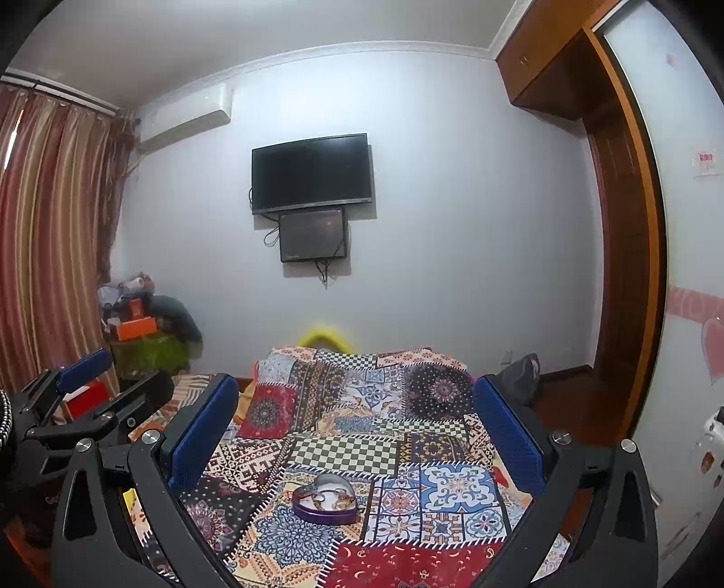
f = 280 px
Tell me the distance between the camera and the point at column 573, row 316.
The depth is 1.59 m.
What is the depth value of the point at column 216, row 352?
Close to 1.82 m.
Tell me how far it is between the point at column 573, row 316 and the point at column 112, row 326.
Roughly 3.18 m.
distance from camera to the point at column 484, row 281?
Depth: 1.61 m.
